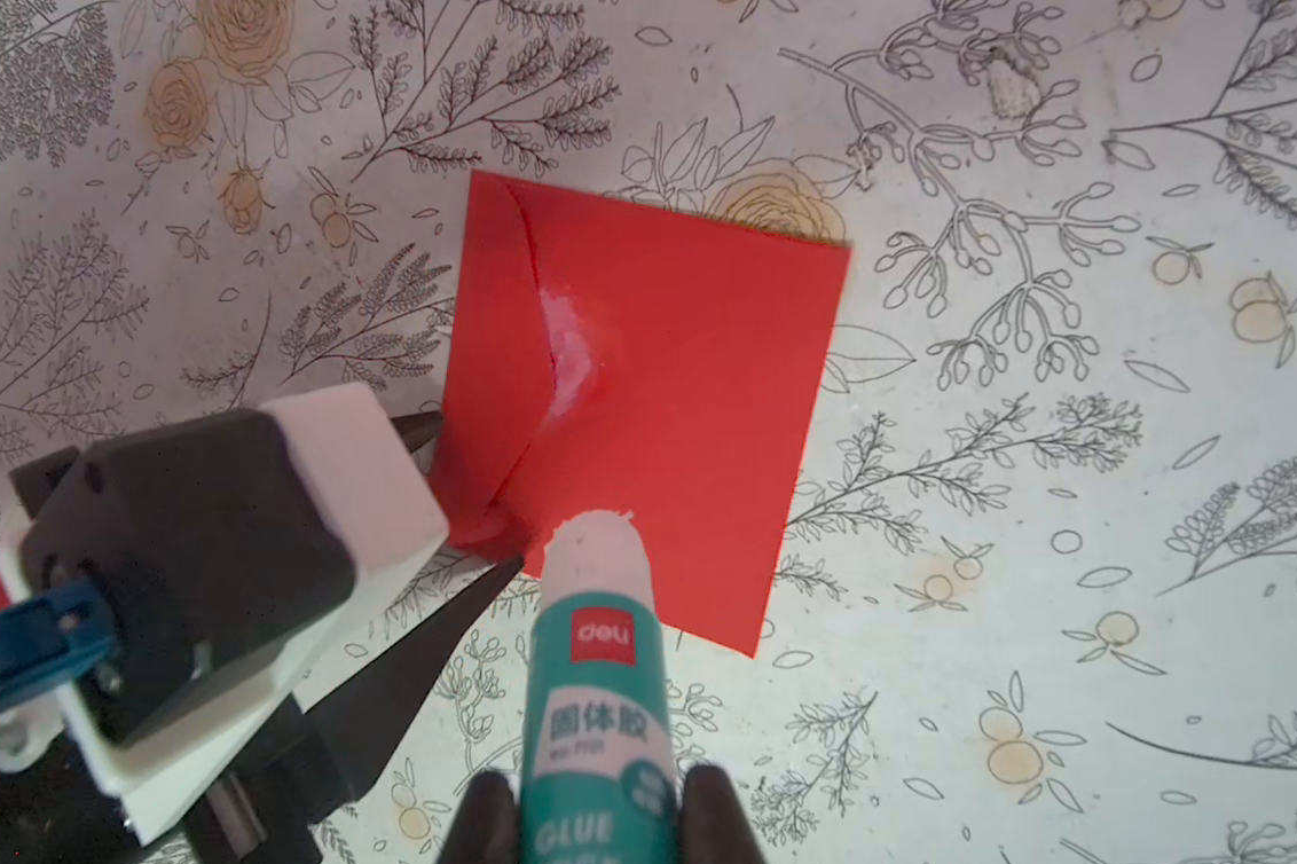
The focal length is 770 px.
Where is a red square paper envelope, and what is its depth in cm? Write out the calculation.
Pixel: (641, 324)
Edges: (448, 377), (801, 452)
Size in pixels = √((801 - 448)² + (452 - 377)²) = 361 px
Real size ≈ 11.0 cm
Depth = focal length × real size / size in pixels = 770 × 11.0 / 361 = 23.5 cm
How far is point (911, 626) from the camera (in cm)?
20.8
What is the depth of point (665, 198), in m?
0.21
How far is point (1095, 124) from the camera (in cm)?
17.8
